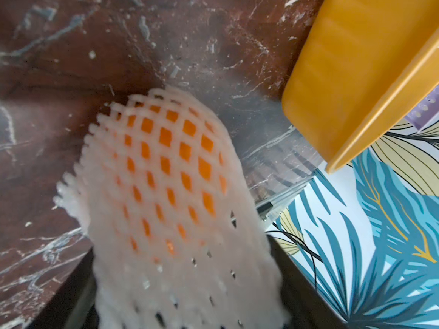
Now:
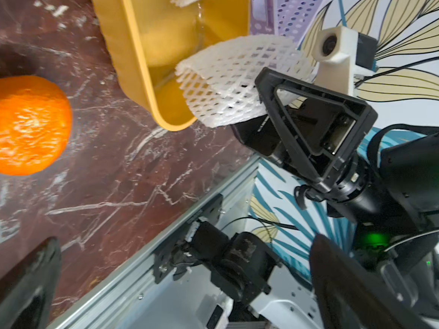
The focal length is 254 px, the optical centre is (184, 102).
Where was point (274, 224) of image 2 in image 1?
[297, 244]
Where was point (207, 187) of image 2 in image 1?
[266, 195]
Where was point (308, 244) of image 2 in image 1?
[326, 279]
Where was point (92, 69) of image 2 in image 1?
[272, 71]
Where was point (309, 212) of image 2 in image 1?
[342, 253]
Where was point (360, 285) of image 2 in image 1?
on the gripper
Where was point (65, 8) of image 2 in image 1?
out of view
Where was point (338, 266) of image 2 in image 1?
on the gripper
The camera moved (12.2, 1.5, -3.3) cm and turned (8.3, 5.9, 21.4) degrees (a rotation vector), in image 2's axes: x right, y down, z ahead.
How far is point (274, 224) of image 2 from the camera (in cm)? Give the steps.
Same point in image 1: (297, 244)
Lens distortion: small, but non-square pixels can throw off triangulation
Depth ≈ 73.2 cm
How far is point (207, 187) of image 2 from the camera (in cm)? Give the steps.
Same point in image 1: (266, 195)
Lens distortion: small, but non-square pixels can throw off triangulation
Depth ≈ 49.9 cm
